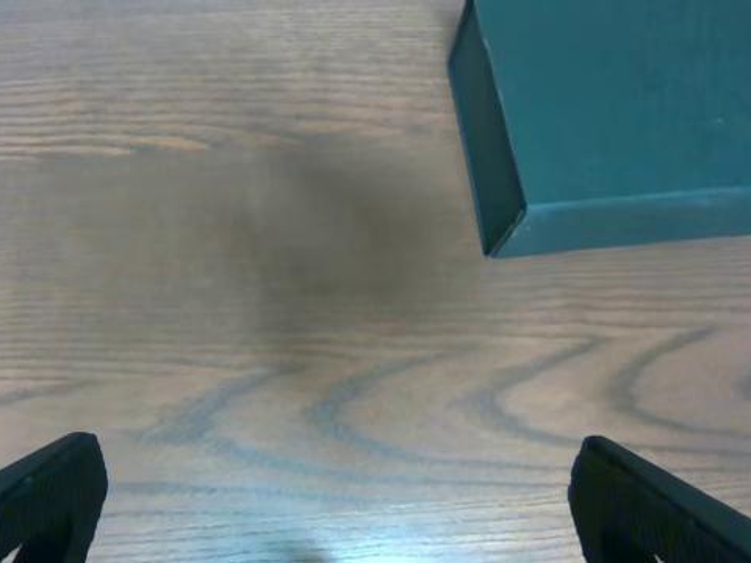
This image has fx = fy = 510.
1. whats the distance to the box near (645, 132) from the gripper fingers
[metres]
about 0.321 metres
